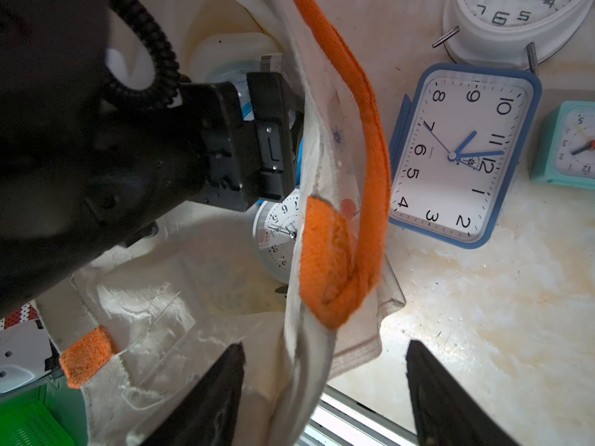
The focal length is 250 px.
<question>Distance of the white round clock at (x=500, y=25) from the lens?</question>
<answer>21.3 cm</answer>
<question>Distance and direction, both horizontal and vertical, from the gripper's aim to the white round clock at (x=500, y=25)?</question>
<answer>right by 15.2 cm and up by 13.1 cm</answer>
